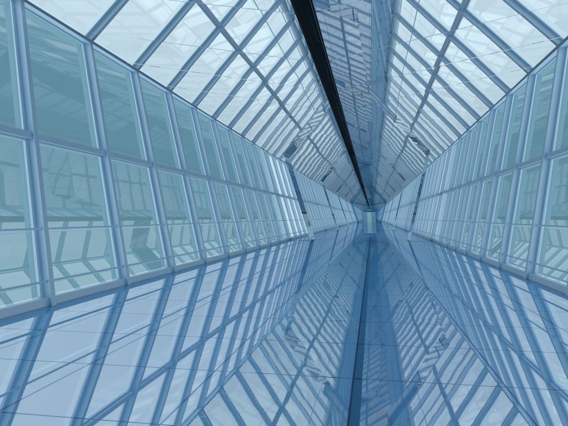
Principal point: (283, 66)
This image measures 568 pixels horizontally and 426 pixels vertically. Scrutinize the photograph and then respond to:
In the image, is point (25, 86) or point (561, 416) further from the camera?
point (25, 86)

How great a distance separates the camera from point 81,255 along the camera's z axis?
34.9 meters

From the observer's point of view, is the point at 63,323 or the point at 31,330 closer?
the point at 31,330

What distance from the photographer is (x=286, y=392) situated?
3034mm

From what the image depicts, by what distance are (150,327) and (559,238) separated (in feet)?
77.7

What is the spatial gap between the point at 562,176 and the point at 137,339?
26.0 metres

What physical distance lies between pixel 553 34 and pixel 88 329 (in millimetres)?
8827

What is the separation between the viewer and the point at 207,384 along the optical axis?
10.4ft

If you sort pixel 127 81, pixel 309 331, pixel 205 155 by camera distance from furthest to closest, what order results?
pixel 127 81 > pixel 205 155 > pixel 309 331

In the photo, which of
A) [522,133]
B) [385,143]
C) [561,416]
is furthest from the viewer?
[385,143]

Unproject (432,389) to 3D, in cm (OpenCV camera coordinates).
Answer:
(98, 212, 308)

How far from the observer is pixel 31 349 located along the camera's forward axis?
4021 millimetres

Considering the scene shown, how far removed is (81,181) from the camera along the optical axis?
3727cm

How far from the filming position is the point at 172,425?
2558 mm

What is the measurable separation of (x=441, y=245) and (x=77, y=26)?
1648cm

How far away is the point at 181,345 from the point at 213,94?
8.47 metres

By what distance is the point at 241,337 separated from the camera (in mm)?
4426

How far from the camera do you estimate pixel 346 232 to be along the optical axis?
34.9 m

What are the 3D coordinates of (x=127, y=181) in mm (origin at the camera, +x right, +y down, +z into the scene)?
(-11436, 8393, 34274)

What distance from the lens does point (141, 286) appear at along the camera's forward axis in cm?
771

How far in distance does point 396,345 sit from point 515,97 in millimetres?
28548

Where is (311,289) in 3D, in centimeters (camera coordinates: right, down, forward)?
(43, 349, 734)
